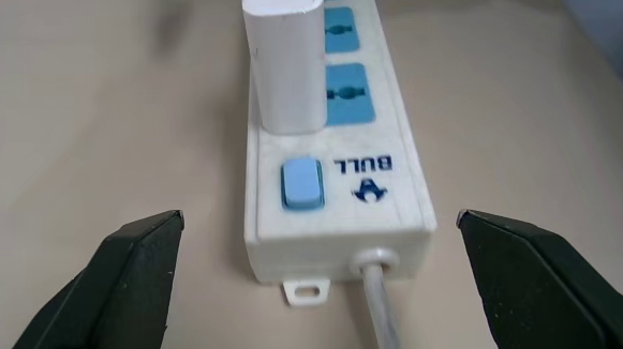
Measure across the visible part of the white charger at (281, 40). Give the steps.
True size ≈ 2.5 cm
Opposite edges: (247, 41), (324, 40)
Size in the image = √((324 − 247)² + (41 − 40)²) = 77 px
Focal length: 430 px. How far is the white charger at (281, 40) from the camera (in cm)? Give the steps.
Depth = focal length × true size ÷ size in the image = 430 × 2.5 ÷ 77 = 14.0 cm
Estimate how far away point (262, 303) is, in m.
0.162
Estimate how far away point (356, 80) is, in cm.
18.3
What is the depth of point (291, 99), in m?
0.157
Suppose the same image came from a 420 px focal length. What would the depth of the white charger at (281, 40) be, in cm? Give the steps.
Depth = focal length × true size ÷ size in the image = 420 × 2.5 ÷ 77 = 13.6 cm
